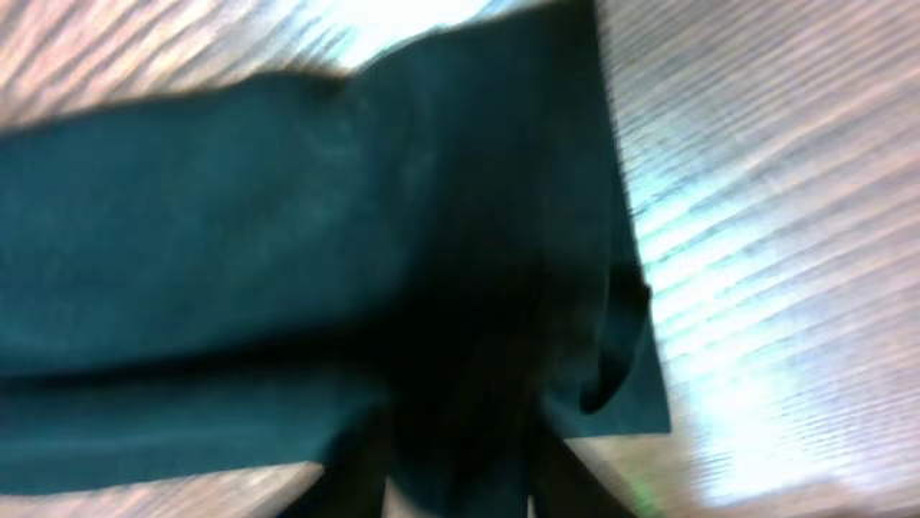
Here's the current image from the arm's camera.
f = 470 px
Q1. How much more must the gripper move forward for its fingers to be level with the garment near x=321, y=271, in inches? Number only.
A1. 3.0

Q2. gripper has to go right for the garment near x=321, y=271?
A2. no

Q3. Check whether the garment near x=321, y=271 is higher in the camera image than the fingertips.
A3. yes

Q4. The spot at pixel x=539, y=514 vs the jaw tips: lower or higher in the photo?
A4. lower

